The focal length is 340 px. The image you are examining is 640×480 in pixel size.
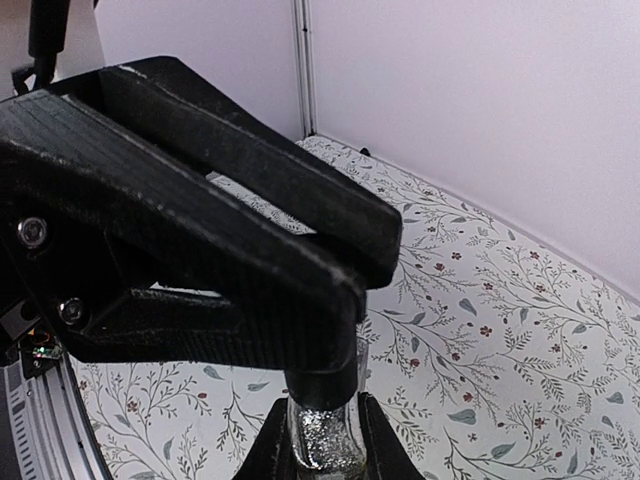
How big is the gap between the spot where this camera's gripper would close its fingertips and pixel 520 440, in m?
0.337

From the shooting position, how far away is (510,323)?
15.88 inches

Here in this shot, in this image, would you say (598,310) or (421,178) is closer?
(598,310)

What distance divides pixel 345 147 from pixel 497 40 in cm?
44.3

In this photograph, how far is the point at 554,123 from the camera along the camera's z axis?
1.406 feet

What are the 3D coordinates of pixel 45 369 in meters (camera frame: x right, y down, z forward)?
(-0.406, 0.193, 0.361)

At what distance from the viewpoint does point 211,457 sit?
0.983ft

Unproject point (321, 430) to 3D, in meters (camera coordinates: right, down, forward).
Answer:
(0.000, 0.044, 0.069)

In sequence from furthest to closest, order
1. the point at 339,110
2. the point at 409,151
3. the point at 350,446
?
1. the point at 339,110
2. the point at 409,151
3. the point at 350,446

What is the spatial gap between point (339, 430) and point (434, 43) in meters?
0.632

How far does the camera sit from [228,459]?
0.980 ft

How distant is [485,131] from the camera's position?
537 millimetres

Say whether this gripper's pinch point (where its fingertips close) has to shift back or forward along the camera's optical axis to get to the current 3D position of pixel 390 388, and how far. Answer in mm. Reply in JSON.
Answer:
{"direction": "forward", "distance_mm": 263}

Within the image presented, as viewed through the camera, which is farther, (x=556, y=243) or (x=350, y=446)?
(x=556, y=243)

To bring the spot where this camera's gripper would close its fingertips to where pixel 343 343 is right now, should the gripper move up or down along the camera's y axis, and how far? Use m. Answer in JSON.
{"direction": "up", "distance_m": 0.036}

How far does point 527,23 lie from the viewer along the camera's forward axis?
37.9cm

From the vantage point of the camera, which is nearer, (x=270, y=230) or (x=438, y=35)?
(x=270, y=230)

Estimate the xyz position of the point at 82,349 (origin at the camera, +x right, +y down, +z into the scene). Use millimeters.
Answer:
(-55, 26, 62)

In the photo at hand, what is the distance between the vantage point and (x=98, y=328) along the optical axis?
0.061m

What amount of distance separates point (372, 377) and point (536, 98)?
0.478m

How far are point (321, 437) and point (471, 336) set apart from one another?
0.389 metres

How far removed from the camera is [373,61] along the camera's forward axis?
25.40 inches

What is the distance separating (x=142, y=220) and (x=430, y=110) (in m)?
0.660

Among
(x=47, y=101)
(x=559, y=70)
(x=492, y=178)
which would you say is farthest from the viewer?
(x=492, y=178)

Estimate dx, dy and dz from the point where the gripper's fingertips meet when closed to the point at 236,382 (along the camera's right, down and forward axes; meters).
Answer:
(-0.102, 0.118, 0.277)

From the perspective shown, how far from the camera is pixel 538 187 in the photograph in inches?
19.75
